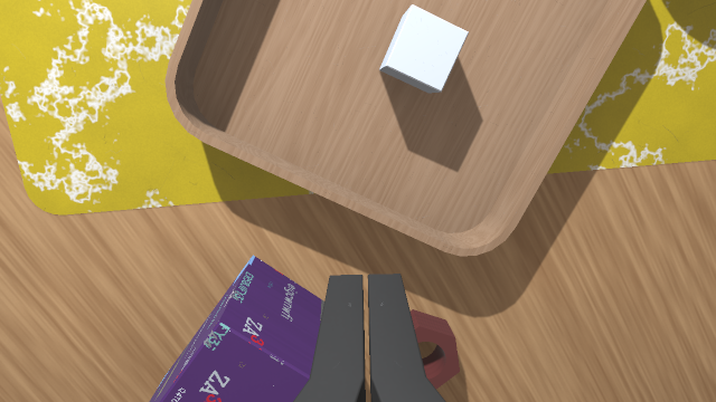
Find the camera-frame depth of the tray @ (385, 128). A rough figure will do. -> 19 cm
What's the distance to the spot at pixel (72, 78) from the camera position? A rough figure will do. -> 18 cm
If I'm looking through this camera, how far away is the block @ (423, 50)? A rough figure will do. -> 16 cm
